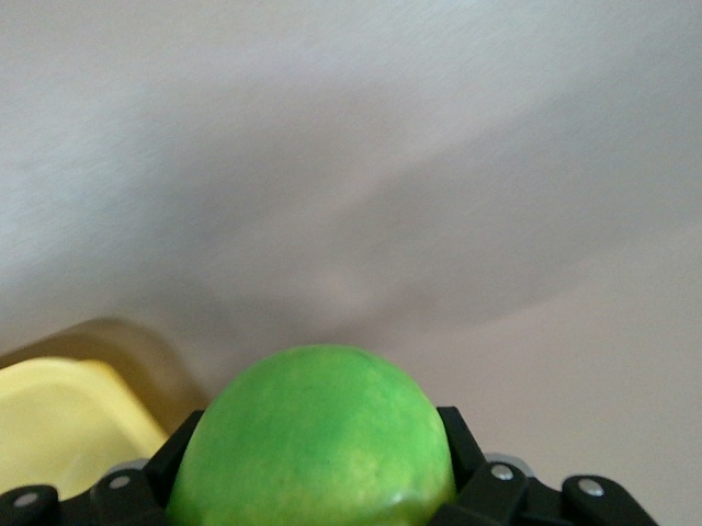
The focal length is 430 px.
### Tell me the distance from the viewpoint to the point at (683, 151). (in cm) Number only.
20.8

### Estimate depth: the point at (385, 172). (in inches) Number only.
8.1

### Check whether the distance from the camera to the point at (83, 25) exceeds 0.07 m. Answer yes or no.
Yes

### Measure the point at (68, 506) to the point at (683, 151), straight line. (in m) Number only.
0.280

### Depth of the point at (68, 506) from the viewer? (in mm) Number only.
103

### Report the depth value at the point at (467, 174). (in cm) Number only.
20.8

